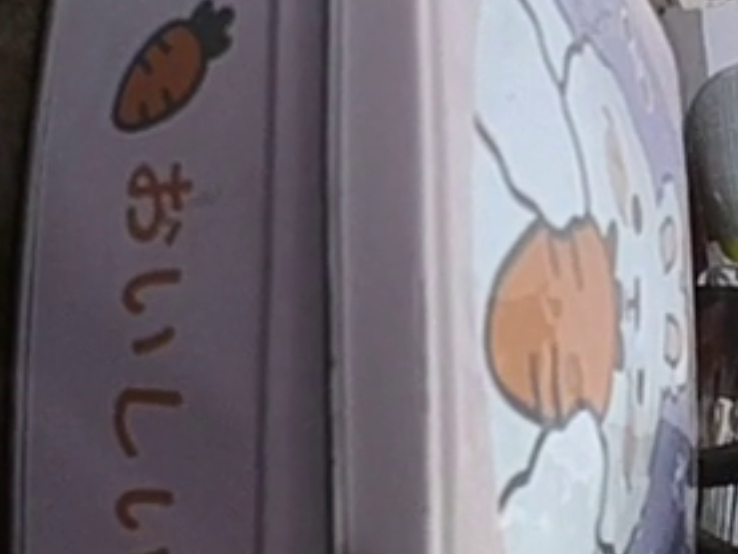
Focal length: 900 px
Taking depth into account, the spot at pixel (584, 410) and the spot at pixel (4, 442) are 8.3 centimetres apart.
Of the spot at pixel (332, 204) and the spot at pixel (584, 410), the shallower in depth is the spot at pixel (332, 204).
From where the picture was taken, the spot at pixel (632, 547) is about 15.4 centimetres away.
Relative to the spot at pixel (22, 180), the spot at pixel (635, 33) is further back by 7.0 centimetres.
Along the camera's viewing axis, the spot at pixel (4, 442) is 11.6 centimetres out.
